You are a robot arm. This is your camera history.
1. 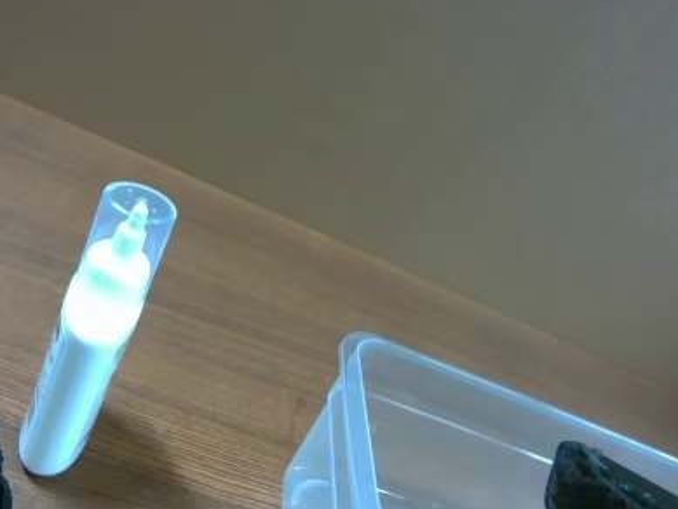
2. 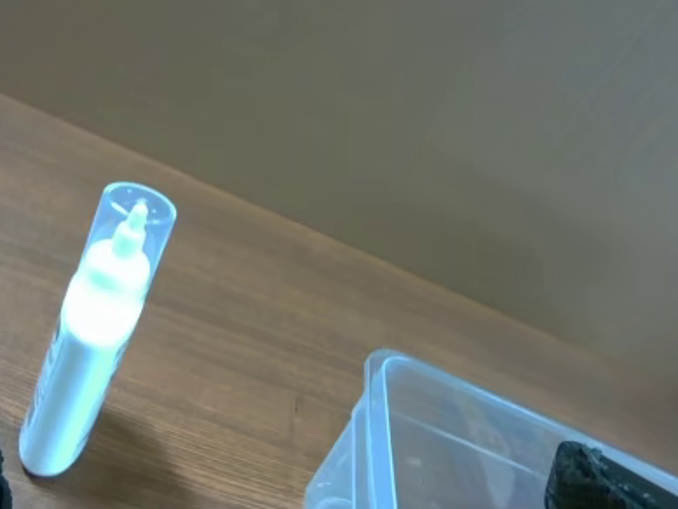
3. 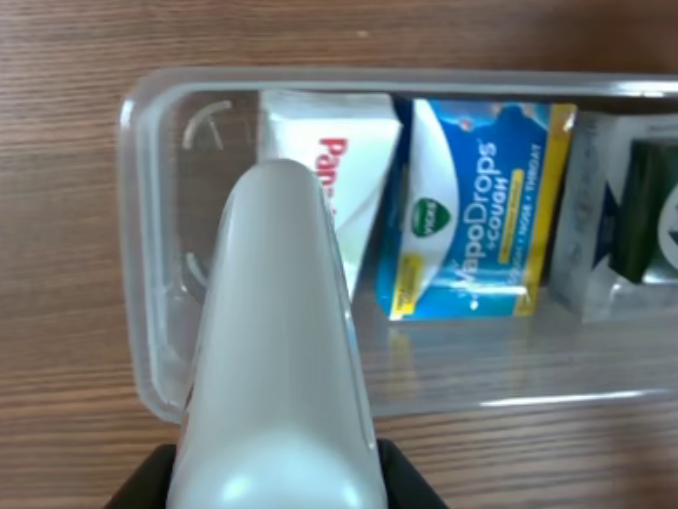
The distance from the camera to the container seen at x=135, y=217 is 189 millimetres.
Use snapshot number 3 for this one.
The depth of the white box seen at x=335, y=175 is 223 millimetres.
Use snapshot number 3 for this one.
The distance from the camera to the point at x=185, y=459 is 66 millimetres.
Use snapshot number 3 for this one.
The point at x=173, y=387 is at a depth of 218 millimetres.
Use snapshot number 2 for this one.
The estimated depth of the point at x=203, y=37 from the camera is 523 millimetres.
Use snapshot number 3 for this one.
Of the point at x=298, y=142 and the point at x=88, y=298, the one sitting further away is the point at x=88, y=298.
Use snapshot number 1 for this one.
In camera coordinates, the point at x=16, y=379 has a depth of 278 millimetres.
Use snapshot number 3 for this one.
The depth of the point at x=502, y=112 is 271 millimetres.
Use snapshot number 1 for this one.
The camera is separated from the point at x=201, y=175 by 590 millimetres.
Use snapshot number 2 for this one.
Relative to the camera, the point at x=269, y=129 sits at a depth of 569 millimetres.
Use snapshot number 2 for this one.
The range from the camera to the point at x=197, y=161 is 582 millimetres.
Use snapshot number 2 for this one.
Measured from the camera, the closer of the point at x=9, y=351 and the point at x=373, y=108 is the point at x=9, y=351.
